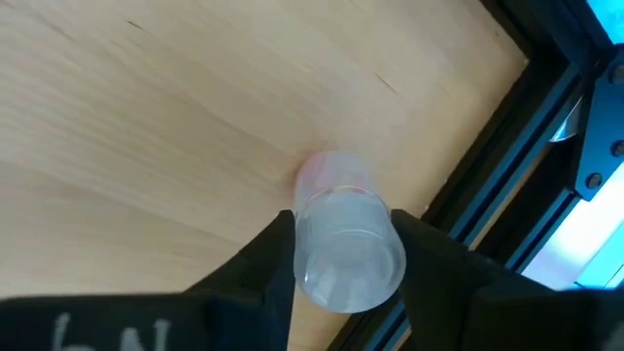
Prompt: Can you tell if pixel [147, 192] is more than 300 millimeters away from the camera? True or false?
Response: False

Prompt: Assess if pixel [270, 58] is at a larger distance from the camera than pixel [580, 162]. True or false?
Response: False

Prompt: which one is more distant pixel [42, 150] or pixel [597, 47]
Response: Pixel [597, 47]

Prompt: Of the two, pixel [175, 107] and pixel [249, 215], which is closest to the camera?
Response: Pixel [175, 107]

